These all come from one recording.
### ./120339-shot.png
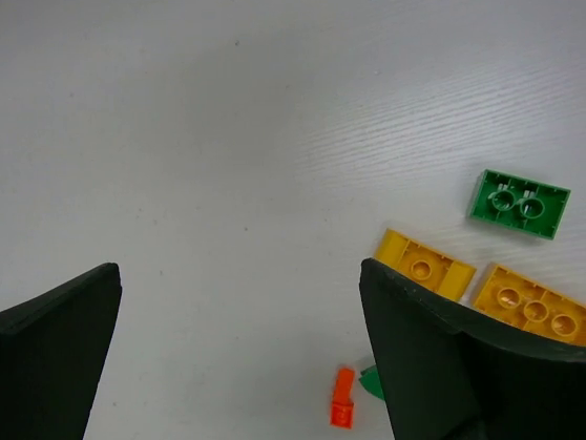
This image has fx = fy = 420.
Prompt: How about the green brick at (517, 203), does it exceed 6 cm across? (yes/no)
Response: No

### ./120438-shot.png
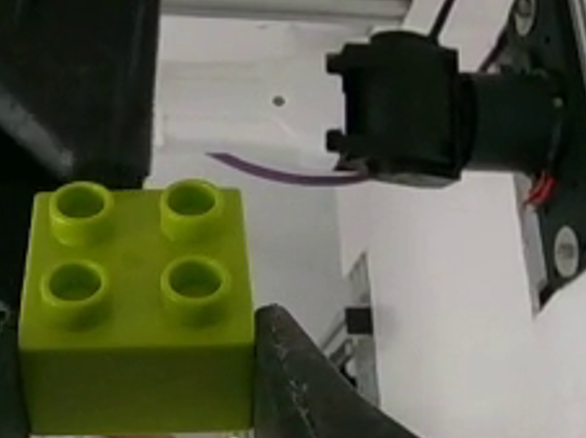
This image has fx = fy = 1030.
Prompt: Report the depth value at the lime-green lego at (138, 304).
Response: Around 14.4 cm

